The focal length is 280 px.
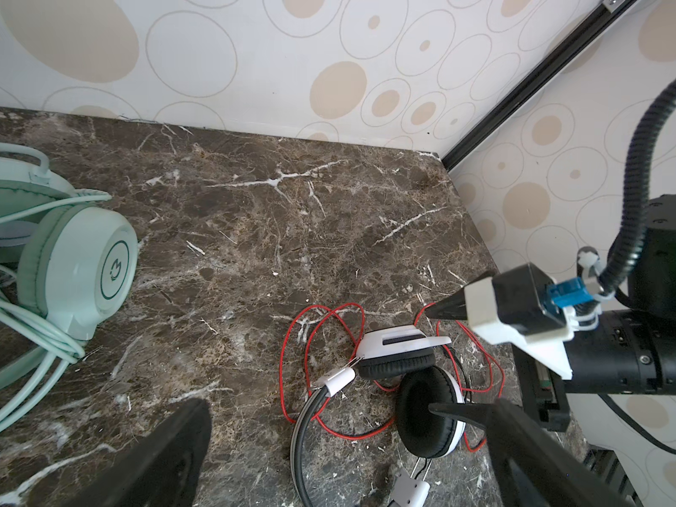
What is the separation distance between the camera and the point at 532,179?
0.653 metres

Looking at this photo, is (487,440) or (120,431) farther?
(120,431)

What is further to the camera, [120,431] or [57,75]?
[57,75]

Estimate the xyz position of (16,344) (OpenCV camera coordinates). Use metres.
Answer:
(-0.283, 0.075, 0.260)

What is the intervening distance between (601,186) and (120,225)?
793 mm

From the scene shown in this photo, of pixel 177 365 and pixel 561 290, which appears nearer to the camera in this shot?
pixel 561 290

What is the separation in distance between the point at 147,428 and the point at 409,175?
0.609m

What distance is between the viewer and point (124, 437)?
0.266 metres

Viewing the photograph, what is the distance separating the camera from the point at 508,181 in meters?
0.697

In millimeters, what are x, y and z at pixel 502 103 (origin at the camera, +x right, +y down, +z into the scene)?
(393, -335, 663)

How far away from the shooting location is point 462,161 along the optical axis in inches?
31.06

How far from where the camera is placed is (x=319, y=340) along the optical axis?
38.9 centimetres

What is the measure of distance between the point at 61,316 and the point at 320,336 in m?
0.259

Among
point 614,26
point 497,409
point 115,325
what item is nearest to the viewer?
point 497,409

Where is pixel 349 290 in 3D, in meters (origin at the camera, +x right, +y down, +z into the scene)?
(0.019, 0.054, 0.446)

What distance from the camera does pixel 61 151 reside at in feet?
1.118

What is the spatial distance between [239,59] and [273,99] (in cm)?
7.9

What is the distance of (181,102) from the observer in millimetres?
409

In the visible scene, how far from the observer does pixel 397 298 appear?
19.05 inches

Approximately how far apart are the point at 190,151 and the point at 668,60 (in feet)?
2.625

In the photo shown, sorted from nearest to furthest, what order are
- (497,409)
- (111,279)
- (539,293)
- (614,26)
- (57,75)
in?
1. (497,409)
2. (539,293)
3. (111,279)
4. (57,75)
5. (614,26)

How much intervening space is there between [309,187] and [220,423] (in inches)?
13.54

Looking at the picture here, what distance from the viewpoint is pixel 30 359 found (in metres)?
0.222
